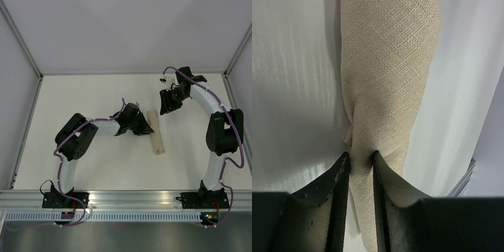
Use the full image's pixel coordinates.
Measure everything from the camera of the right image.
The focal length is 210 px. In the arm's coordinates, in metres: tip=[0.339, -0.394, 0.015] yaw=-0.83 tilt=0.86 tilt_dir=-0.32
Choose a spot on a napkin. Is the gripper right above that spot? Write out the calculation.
Napkin: at (390, 76)
Going straight down, the gripper lands at: (358, 151)
Error right in the picture ≈ 0.009 m
Error up in the picture ≈ 0.056 m
Picture right, in the arm's axes = (cos(yaw), sin(yaw)) = (cos(-0.83), sin(-0.83)) = (0.675, -0.738)
Picture up, in the arm's axes = (-sin(yaw), cos(yaw)) = (0.738, 0.675)
Move = error right × picture right + error up × picture up = 0.009 × (0.675, -0.738) + 0.056 × (0.738, 0.675) = (0.047, 0.031) m
New position = tip + move = (0.339, -0.394) + (0.047, 0.031) = (0.386, -0.363) m
Distance to move = √(0.047² + 0.031²) = 0.056 m
Lined up (within 0.02 m)? 0.056 ≥ 0.02, so no
